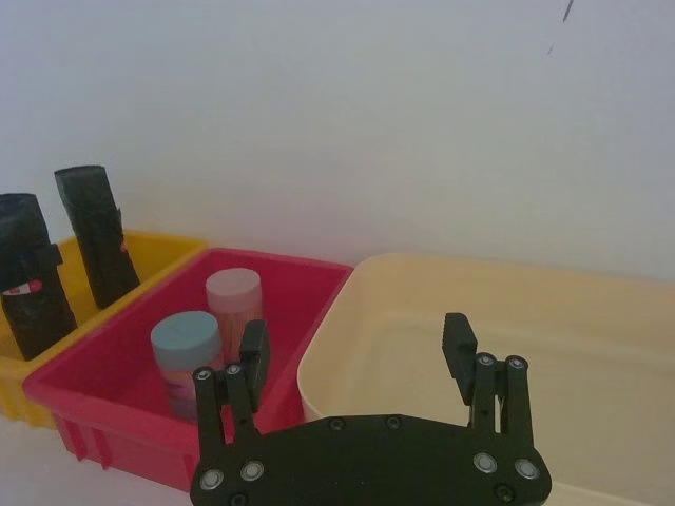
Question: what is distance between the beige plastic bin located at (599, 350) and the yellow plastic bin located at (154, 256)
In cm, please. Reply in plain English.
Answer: Looks like 51 cm.

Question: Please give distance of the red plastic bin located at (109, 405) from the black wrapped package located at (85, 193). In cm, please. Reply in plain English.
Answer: roughly 24 cm

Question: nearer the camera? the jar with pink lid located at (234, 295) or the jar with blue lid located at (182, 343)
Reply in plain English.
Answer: Closer: the jar with blue lid

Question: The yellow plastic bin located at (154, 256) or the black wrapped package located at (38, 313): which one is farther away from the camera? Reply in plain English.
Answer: Farther: the yellow plastic bin

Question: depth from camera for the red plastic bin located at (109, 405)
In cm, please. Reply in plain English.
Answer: Maybe 26 cm.

